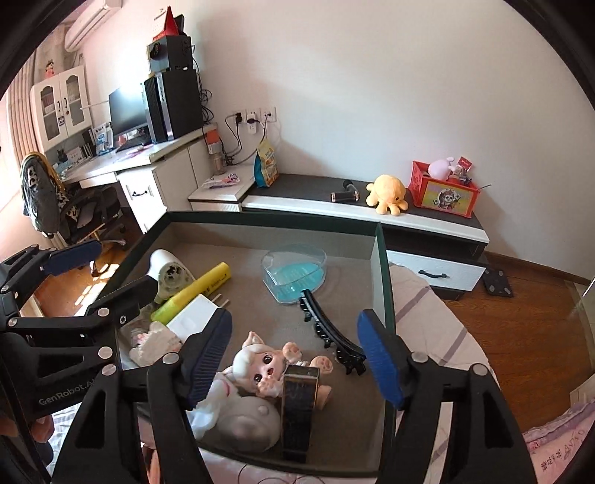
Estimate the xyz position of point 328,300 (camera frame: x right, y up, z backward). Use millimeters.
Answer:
(36, -46, -232)

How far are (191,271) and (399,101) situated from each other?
1135 millimetres

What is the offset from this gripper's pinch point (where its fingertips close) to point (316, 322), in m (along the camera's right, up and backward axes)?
(0.020, -0.024, -0.070)

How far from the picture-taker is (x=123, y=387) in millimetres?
54

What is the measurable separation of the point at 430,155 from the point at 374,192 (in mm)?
429

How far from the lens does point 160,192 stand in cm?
87.4

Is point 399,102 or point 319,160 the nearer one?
point 399,102

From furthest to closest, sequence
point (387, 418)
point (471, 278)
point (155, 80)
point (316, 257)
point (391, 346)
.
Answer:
point (471, 278)
point (155, 80)
point (316, 257)
point (387, 418)
point (391, 346)

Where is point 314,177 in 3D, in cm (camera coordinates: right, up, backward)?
(11.9, 42.5, -119.9)

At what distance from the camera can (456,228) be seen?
0.83m

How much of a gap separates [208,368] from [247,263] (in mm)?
201

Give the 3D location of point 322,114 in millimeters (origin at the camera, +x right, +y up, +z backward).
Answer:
(147, 699, -982)

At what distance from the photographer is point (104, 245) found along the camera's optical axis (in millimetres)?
1501

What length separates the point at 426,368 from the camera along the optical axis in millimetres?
65

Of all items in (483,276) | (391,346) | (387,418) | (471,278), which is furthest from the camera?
(483,276)

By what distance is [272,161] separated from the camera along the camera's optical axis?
1.10 meters

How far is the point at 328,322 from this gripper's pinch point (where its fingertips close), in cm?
7.2

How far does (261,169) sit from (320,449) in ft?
3.65

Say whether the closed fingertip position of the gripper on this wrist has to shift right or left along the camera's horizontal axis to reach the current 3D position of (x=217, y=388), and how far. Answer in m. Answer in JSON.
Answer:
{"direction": "left", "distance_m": 0.047}

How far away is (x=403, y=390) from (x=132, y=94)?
66.65 inches

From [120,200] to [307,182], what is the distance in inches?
73.80

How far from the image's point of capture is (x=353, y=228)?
0.25 meters

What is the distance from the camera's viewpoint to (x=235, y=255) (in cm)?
28.6

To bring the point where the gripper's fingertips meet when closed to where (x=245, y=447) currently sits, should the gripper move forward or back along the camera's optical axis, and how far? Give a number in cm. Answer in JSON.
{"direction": "back", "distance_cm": 2.9}

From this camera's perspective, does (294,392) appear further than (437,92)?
No

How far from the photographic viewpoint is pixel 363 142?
3.362 feet

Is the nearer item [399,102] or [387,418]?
[387,418]
